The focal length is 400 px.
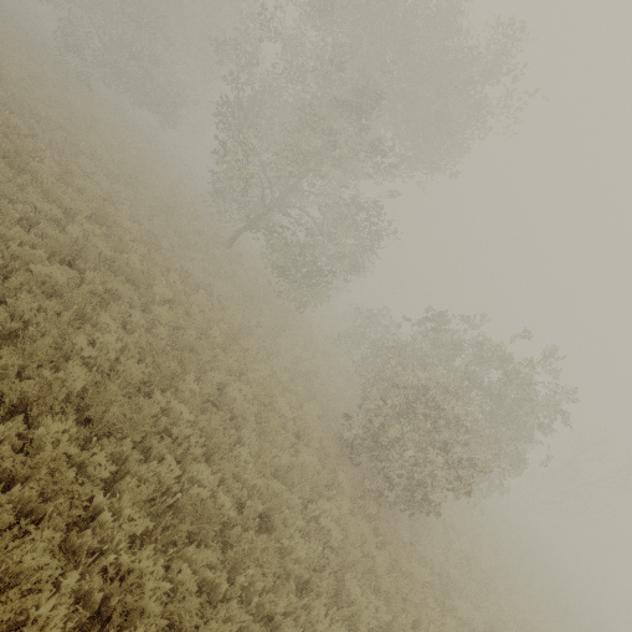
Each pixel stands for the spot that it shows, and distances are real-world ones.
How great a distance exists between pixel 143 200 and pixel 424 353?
13.3 meters

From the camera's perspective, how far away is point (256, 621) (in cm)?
549

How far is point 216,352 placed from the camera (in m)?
11.1

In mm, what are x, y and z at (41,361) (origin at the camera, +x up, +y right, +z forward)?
(-690, -4053, 5852)

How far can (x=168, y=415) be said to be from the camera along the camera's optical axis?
7.21 metres

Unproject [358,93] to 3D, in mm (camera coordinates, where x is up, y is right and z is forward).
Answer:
(8332, 1587, 15259)

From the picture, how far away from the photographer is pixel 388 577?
841 cm

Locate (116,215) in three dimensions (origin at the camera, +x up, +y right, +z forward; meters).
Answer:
(3.12, -6.26, 12.57)

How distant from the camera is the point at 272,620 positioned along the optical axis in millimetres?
5741

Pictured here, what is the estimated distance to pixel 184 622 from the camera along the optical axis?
4.38 meters

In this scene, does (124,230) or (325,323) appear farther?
(325,323)

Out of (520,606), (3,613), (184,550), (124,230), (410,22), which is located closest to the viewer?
(3,613)

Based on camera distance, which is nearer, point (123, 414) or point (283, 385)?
point (123, 414)

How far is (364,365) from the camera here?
20.9m

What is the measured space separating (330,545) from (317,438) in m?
3.11

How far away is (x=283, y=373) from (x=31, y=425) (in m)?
9.23

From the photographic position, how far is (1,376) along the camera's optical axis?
535 cm

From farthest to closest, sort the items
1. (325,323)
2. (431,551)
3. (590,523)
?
(590,523) → (325,323) → (431,551)

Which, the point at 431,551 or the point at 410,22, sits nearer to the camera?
the point at 431,551

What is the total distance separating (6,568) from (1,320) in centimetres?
350

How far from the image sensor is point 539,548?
88.6 feet

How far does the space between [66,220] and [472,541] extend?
1762 cm
